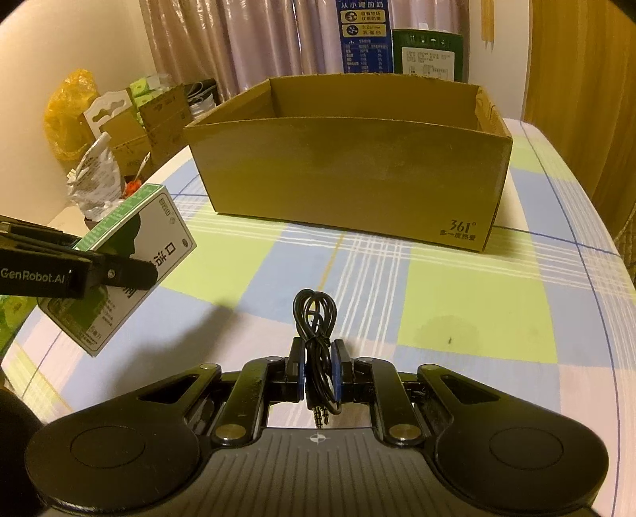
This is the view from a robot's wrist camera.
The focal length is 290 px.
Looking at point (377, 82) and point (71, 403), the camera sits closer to point (71, 403).
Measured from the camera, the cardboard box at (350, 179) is 253 mm away.
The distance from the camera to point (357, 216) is 281 mm.
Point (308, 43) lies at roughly 1106 mm from the camera.
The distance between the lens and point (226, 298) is 265 mm.
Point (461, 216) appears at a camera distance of 234 mm.
